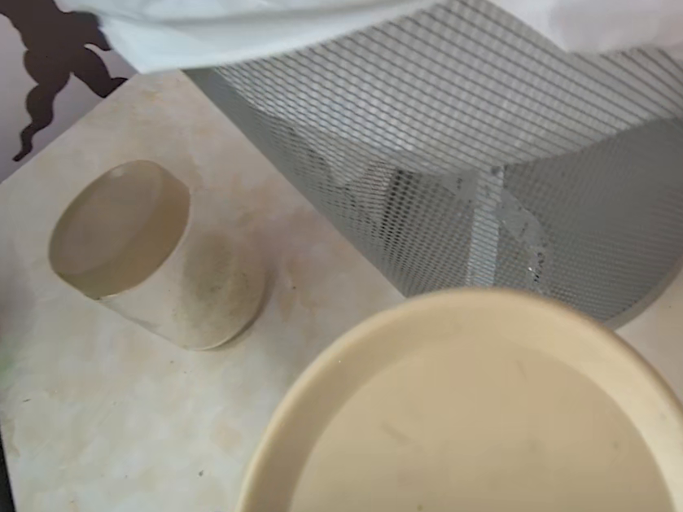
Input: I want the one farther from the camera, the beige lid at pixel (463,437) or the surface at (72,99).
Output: the surface at (72,99)
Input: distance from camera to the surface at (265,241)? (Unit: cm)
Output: roughly 47.7cm
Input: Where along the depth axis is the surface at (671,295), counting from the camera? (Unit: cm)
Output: roughly 28.3cm
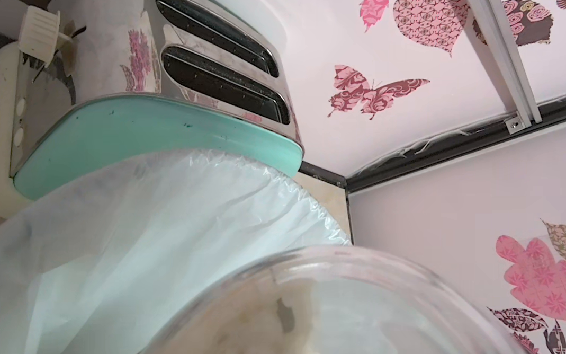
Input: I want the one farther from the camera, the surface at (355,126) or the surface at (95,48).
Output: the surface at (355,126)
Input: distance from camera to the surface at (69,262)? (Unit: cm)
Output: roughly 13.8cm
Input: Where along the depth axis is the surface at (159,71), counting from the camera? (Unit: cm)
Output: roughly 29.5cm
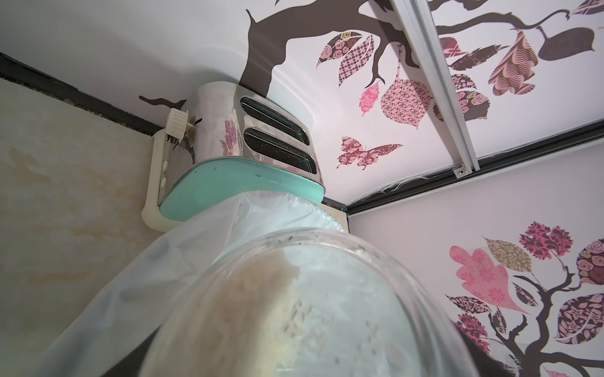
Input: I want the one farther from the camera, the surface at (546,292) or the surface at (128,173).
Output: the surface at (546,292)
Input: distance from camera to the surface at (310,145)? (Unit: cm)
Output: roughly 40.8cm
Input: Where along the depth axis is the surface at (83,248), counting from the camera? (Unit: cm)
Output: roughly 26.1cm
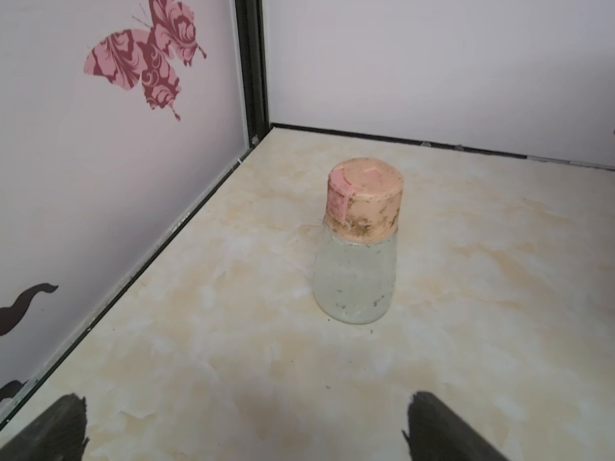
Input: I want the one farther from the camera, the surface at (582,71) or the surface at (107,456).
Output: the surface at (582,71)
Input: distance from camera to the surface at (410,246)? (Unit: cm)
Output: roughly 34.3cm
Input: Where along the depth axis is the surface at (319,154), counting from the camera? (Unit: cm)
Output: roughly 46.2cm
